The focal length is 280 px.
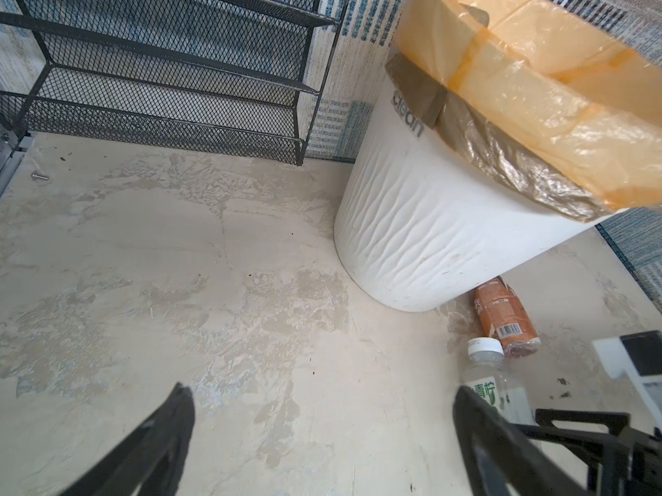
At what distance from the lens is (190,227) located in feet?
1.23

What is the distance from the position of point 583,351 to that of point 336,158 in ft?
1.71

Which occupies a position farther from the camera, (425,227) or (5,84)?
(5,84)

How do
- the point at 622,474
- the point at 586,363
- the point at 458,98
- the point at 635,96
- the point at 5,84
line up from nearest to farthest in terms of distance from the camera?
1. the point at 458,98
2. the point at 622,474
3. the point at 635,96
4. the point at 5,84
5. the point at 586,363

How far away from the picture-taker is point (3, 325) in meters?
0.27

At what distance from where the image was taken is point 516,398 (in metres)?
0.32

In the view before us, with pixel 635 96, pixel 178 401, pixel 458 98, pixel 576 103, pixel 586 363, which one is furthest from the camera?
pixel 586 363

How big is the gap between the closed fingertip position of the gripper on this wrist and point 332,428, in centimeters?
25.2

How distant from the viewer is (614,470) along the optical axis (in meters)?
0.21

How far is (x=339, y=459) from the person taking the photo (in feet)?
0.97

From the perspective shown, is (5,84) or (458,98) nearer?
(458,98)

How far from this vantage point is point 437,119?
0.20 meters

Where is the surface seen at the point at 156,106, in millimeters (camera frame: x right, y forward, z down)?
(-258, 398, -197)

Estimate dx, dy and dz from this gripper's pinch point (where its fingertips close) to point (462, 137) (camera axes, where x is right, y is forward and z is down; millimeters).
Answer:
(92, 92, -118)

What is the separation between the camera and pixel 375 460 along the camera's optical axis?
30.6cm

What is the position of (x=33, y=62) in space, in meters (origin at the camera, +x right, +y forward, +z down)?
(-0.377, 0.332, -0.220)

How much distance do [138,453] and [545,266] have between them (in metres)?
0.67

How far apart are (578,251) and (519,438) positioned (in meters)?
0.72

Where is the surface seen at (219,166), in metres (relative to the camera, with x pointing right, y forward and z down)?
(-0.182, 0.444, -0.125)

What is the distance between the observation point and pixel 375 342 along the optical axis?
0.37 meters

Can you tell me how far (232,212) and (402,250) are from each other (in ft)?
0.82

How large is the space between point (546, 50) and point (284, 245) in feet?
1.29

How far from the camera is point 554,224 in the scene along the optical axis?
0.22 m

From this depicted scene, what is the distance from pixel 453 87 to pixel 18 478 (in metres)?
0.43

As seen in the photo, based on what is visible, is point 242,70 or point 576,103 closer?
point 576,103

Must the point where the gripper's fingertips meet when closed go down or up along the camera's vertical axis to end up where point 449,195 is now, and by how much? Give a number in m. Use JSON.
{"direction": "up", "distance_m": 0.089}

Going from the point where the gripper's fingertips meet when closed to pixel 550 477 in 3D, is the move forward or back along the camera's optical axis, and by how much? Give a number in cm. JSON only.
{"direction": "back", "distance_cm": 3.3}
